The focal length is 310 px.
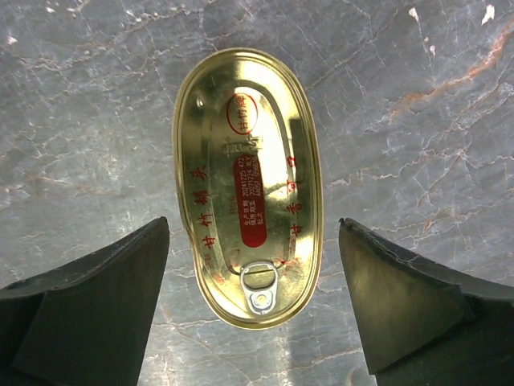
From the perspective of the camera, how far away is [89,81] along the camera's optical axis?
17.5 cm

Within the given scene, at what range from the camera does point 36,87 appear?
0.173 m

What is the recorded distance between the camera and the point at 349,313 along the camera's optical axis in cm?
23.6

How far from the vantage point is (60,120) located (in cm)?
17.9

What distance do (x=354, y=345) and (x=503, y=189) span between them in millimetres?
159

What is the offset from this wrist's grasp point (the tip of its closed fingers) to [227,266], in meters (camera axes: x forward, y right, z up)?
(0.016, -0.014, -0.021)

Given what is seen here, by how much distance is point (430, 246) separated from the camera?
22.8cm

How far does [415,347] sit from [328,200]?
0.442 feet

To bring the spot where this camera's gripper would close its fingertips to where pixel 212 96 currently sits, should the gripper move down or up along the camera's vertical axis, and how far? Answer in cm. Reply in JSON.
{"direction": "up", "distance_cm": 6.4}

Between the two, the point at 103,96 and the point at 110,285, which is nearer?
the point at 110,285

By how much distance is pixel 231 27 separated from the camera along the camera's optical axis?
6.91 inches

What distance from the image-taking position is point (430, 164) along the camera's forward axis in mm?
211

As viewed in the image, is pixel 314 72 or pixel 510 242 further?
pixel 510 242

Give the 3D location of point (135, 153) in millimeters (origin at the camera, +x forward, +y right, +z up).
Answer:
(188, -73, 25)

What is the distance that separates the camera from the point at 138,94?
0.590ft

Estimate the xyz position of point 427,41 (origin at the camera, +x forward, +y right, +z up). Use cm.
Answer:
(18.9, 10.4, 9.3)

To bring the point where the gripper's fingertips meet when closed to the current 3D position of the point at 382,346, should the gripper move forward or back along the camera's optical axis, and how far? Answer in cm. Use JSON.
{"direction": "back", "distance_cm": 4.9}

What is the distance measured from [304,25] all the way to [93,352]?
183 mm

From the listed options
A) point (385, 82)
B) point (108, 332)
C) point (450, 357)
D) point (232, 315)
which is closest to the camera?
point (450, 357)

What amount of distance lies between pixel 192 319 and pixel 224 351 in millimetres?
37

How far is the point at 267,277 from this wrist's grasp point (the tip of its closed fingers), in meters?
0.036

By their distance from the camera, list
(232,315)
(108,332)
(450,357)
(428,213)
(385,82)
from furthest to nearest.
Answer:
1. (428,213)
2. (385,82)
3. (232,315)
4. (108,332)
5. (450,357)

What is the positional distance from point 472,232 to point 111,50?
0.268m

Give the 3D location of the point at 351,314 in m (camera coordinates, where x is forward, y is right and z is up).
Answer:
(0.237, 0.072, -0.092)

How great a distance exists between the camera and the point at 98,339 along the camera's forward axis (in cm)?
8.4

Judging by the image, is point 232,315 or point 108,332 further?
point 232,315

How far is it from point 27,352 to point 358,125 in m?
0.191
